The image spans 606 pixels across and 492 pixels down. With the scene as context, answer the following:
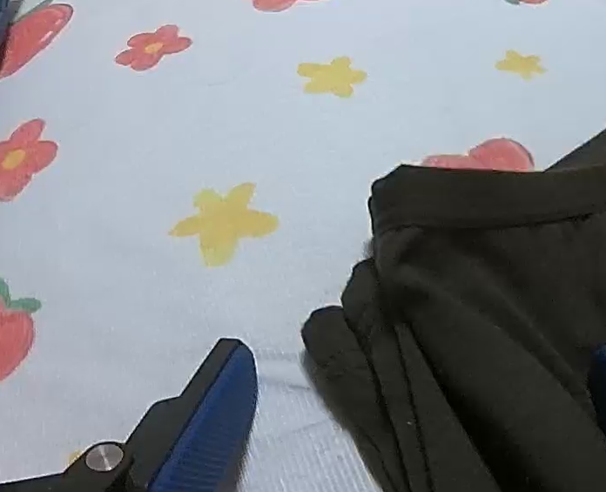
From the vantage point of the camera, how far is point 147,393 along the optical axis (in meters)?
0.123

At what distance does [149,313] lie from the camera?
13.7cm

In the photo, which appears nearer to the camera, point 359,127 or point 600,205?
point 600,205

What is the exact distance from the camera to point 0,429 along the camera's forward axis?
0.396ft

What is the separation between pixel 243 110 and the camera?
0.595ft

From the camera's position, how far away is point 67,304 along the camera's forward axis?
14.2 centimetres

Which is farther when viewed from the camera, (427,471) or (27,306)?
(27,306)

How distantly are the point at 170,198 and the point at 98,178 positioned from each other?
3.1 cm

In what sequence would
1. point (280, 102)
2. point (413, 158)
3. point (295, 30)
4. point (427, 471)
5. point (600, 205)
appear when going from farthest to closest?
point (295, 30), point (280, 102), point (413, 158), point (600, 205), point (427, 471)

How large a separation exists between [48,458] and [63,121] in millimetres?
129

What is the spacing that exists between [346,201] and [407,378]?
5.6cm

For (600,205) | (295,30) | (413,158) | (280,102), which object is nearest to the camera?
(600,205)

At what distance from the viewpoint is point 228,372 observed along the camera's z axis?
0.347 feet

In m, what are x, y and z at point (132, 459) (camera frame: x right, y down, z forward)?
(-0.029, 0.034, 0.080)

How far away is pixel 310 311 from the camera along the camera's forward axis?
0.131m

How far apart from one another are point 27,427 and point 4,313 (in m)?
0.038

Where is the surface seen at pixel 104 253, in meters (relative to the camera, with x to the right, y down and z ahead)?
(-0.058, 0.003, 0.151)

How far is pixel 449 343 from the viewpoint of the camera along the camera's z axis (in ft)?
0.375

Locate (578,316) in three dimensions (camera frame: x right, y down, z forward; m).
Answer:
(0.066, 0.018, 0.119)

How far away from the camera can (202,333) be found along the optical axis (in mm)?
132

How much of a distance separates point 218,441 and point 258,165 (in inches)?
3.55

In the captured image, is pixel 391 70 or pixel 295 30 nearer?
pixel 391 70

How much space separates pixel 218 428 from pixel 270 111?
11.3cm
